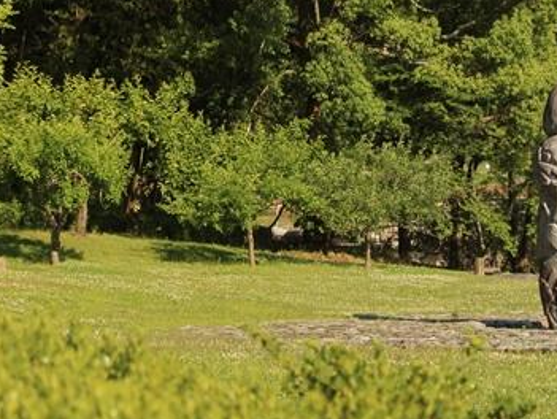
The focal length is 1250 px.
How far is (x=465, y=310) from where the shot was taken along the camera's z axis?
1078 inches

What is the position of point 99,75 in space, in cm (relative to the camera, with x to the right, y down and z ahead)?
(-620, -464, 4335)

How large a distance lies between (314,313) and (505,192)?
23223 millimetres

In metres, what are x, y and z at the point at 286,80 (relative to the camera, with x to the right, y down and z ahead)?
(0.28, -4.60, 44.39)

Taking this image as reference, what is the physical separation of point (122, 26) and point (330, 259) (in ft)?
43.1

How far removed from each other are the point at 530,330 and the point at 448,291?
1387 cm

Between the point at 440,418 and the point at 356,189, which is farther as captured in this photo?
the point at 356,189

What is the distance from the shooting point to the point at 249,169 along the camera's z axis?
38065 millimetres

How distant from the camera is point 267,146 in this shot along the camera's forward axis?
39.8 meters

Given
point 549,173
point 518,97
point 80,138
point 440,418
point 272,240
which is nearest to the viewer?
point 440,418

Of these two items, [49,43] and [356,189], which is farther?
[49,43]

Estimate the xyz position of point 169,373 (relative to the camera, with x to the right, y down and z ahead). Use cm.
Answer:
(-62, 93, 724)

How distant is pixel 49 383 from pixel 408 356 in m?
10.8

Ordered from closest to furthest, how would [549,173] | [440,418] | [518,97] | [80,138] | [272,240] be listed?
[440,418], [549,173], [80,138], [518,97], [272,240]

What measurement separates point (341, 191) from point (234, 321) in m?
15.3

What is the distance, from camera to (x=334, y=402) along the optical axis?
702 cm

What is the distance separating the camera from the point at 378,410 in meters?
6.70

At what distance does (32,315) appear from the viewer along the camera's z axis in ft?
24.9

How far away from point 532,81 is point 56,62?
19.5m

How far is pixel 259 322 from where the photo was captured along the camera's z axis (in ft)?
74.0

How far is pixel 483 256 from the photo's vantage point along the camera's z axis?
46312 mm

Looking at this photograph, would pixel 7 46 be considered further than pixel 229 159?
Yes

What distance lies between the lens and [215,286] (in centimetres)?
3172
